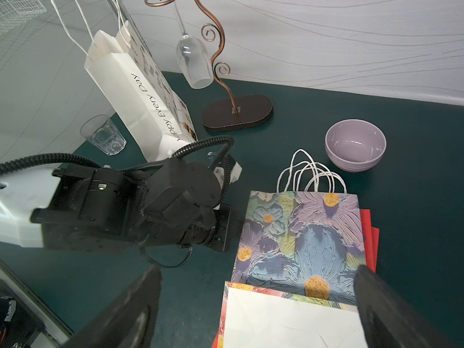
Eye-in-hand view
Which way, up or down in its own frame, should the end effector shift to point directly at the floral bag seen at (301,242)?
down
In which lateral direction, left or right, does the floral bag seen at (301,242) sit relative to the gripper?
right
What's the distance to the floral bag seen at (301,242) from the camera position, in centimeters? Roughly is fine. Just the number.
36
